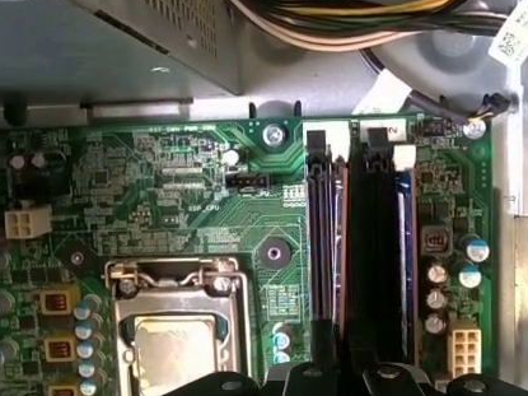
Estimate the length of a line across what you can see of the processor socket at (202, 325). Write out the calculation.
True size: about 4.9 cm
Opposite edges: (118, 336), (248, 320)
Apparent size = sqrt((248 - 118)^2 + (336 - 320)^2) = 131 px
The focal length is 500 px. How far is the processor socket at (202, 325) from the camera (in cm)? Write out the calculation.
Distance from the camera = focal length * true size / apparent size = 500 * 4.9 / 131 = 18.7 cm
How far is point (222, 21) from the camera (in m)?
0.164
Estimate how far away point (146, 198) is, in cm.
18.7
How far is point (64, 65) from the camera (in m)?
0.106
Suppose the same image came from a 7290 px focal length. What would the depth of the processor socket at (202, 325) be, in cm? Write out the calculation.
Distance from the camera = focal length * true size / apparent size = 7290 * 4.9 / 131 = 272.7 cm
